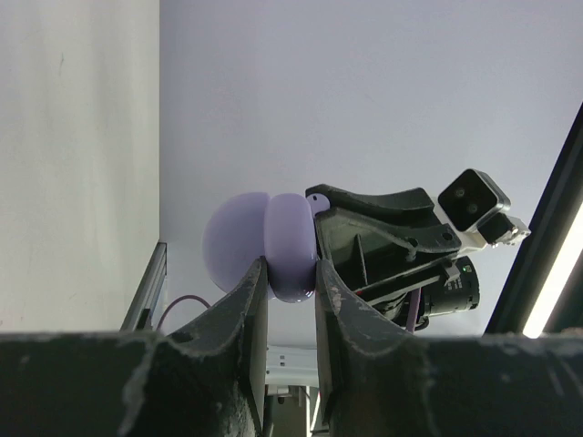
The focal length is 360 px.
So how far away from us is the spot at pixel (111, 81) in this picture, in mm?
It's roughly 349 mm from the lens.
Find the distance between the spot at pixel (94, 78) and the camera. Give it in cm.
Close to 30.2 cm.
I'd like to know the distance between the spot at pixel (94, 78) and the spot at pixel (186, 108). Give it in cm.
Somewhere around 37.8 cm.
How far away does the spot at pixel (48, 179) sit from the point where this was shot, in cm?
23.5 cm or so.
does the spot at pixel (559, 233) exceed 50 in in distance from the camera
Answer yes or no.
yes
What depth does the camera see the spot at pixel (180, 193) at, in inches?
I'd say 28.8 in.
